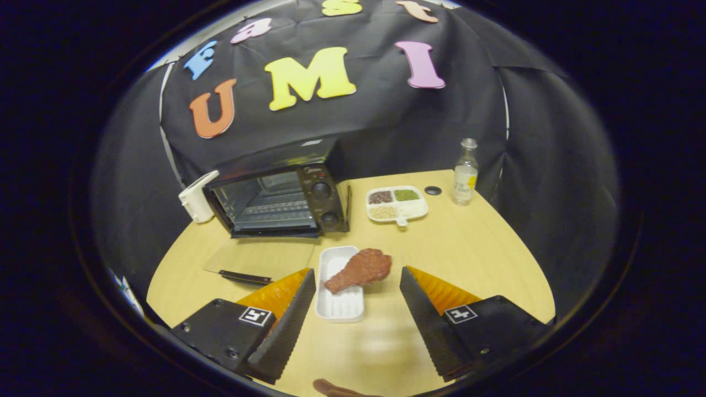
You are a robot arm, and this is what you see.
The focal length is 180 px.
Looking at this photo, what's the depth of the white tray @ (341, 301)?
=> 23.6 centimetres
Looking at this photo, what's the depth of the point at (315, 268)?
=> 32.6 centimetres
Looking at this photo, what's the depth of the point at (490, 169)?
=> 71.0 centimetres
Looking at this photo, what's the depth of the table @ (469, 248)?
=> 30.6 centimetres
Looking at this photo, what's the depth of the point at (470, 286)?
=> 23.0 centimetres
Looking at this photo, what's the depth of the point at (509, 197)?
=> 63.7 centimetres
